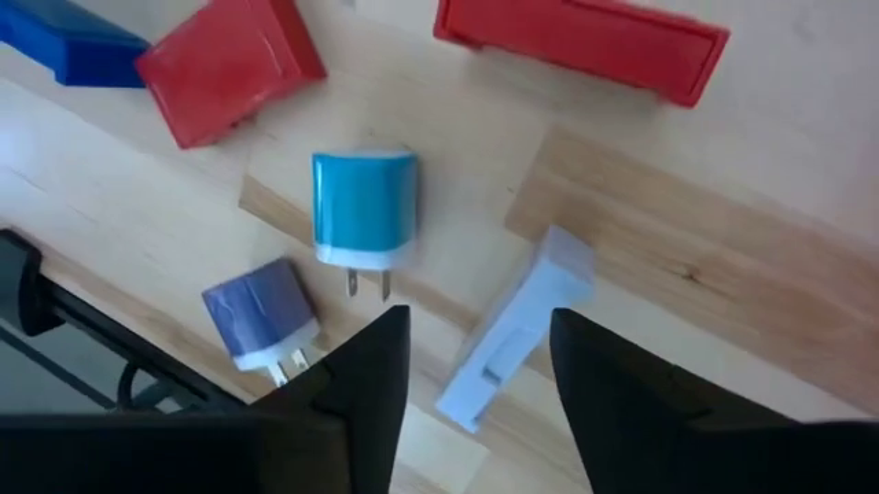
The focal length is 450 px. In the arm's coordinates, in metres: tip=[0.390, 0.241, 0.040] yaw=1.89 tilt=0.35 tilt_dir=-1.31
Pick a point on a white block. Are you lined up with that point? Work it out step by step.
White block: at (515, 330)
Where the gripper would land: (502, 291)
Offset right in the picture ≈ 0.005 m
Offset up in the picture ≈ -0.008 m
Picture right, in the arm's axes = (cos(yaw), sin(yaw)) = (cos(1.89), sin(1.89)) = (-0.314, 0.949)
Picture up, in the arm's axes = (-sin(yaw), cos(yaw)) = (-0.949, -0.314)
Move = offset right × picture right + offset up × picture up = 0.005 × (-0.314, 0.949) + (-0.008) × (-0.949, -0.314) = (0.006, 0.007) m
New position = tip + move = (0.390, 0.241) + (0.006, 0.007) = (0.396, 0.248) m
Distance to move = √(0.006² + 0.007²) = 0.009 m
Lined up (within 0.02 m)? 0.009 < 0.02, so yes
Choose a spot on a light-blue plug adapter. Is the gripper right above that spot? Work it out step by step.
Light-blue plug adapter: at (360, 207)
Where the gripper would land: (502, 291)
Offset right in the picture ≈ -0.044 m
Offset up in the picture ≈ 0.021 m
Picture right, in the arm's axes = (cos(yaw), sin(yaw)) = (cos(1.89), sin(1.89)) = (-0.314, 0.949)
Picture up, in the arm's axes = (-sin(yaw), cos(yaw)) = (-0.949, -0.314)
Move = offset right × picture right + offset up × picture up = -0.044 × (-0.314, 0.949) + 0.021 × (-0.949, -0.314) = (-0.006, -0.048) m
New position = tip + move = (0.390, 0.241) + (-0.006, -0.048) = (0.384, 0.193) m
Distance to move = √((-0.006)² + (-0.048)²) = 0.048 m
Lined up (within 0.02 m)? 0.048 ≥ 0.02, so no
